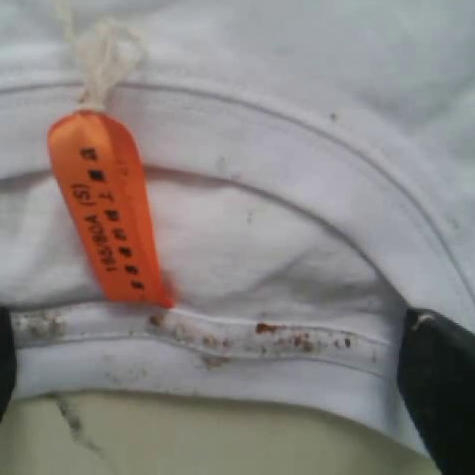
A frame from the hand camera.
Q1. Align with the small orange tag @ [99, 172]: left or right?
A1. Left

